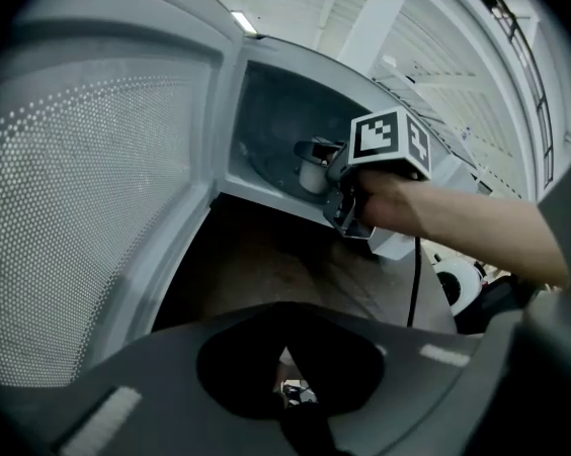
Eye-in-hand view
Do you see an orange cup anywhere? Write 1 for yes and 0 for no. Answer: 0
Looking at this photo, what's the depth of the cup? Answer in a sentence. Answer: The cup sits about 25.5 cm away.
